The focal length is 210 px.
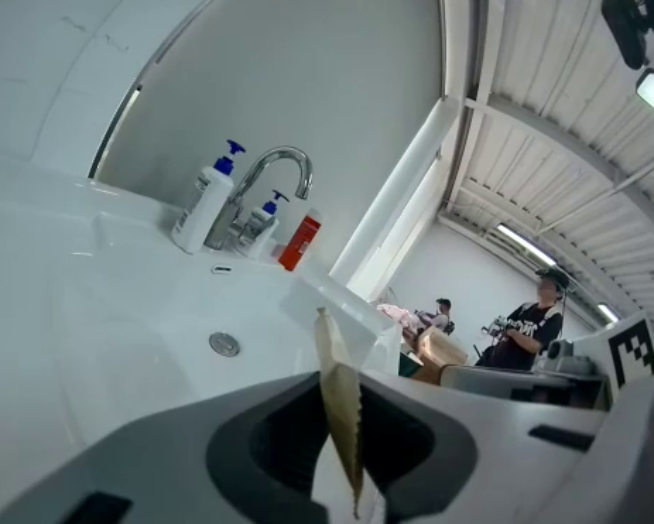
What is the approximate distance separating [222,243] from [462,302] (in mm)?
4184

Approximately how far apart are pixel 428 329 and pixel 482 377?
2505mm

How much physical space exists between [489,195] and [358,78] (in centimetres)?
315.3

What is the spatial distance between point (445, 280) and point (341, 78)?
3.787 meters

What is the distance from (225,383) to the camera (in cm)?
31.4

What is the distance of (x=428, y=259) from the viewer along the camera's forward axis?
3715mm

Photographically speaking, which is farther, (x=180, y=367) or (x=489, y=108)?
(x=489, y=108)

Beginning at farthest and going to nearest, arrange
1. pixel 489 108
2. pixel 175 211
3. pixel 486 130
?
1. pixel 486 130
2. pixel 489 108
3. pixel 175 211

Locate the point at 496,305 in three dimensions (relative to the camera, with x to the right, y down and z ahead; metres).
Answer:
(3.161, 0.814, 3.304)

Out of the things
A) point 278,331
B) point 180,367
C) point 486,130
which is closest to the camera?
point 180,367

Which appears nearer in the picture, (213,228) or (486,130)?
(213,228)

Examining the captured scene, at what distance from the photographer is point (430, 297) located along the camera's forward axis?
3.673m

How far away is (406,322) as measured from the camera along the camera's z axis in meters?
2.096

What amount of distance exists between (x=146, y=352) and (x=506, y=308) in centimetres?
476.5

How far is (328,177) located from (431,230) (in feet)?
10.999

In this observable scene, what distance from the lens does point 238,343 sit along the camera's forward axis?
41.6cm

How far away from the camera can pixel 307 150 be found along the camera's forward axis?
0.776 m

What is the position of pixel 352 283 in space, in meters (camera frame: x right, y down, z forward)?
(0.210, 0.176, 1.747)

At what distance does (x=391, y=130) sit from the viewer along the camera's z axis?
1.195 meters

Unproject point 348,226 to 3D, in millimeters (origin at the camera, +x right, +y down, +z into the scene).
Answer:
(150, -253, 1504)

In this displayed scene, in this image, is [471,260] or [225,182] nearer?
[225,182]

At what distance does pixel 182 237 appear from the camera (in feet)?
1.042

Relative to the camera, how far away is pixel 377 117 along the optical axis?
100.5cm
